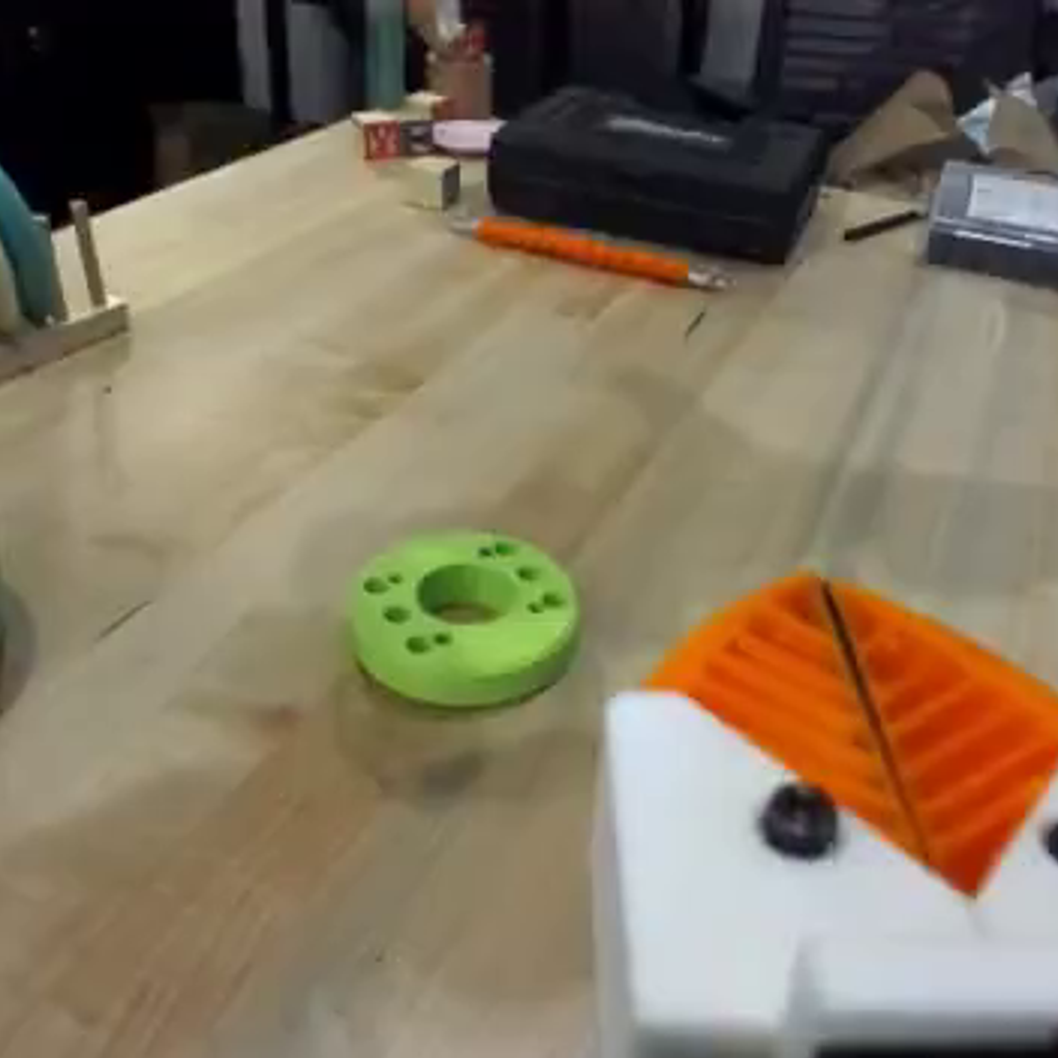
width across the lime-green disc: 8.5 cm
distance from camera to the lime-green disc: 43.6 cm
